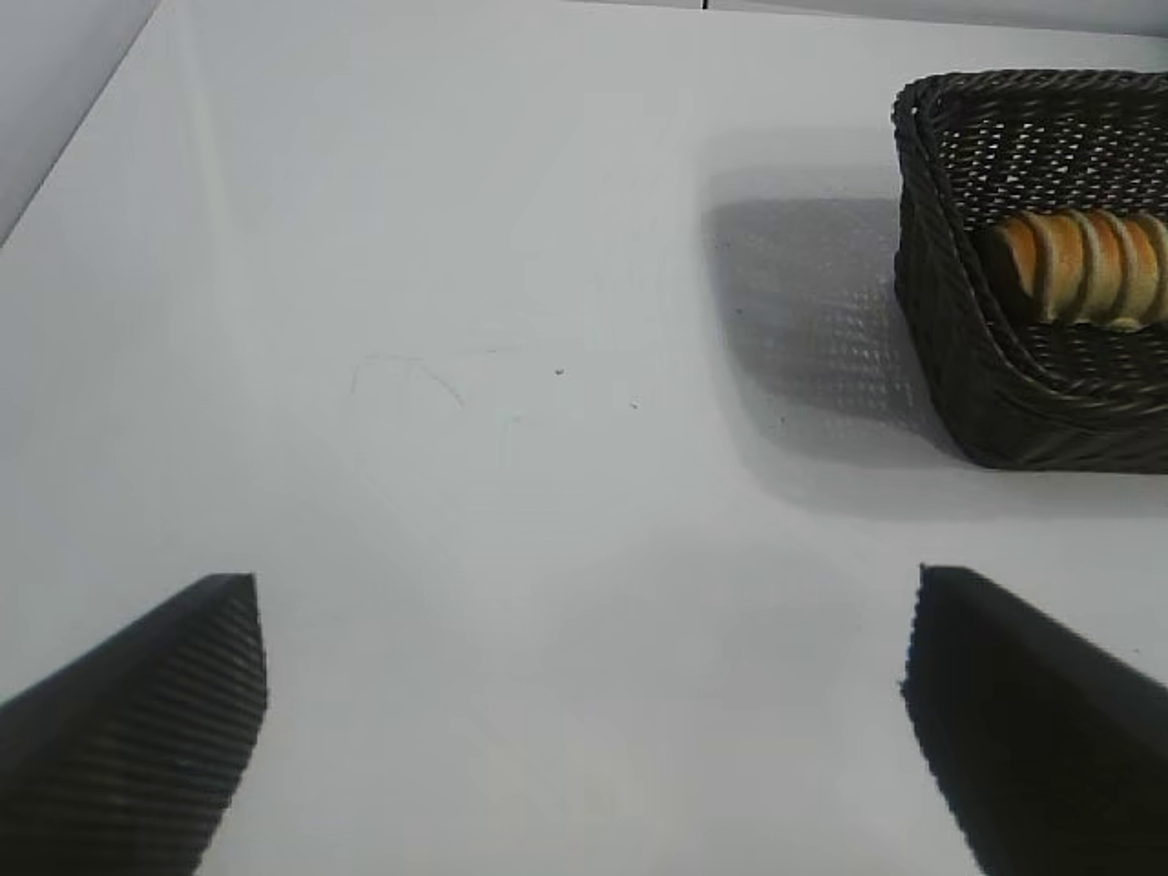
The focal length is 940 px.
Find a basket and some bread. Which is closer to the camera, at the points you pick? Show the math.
Basket: pixel (949, 349), depth ≈ 44.5 cm
Bread: pixel (1083, 265), depth ≈ 49.2 cm
Depths: 44.5 < 49.2
Closer: basket
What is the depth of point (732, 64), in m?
0.643
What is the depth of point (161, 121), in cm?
60.0
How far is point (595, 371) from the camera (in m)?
0.491
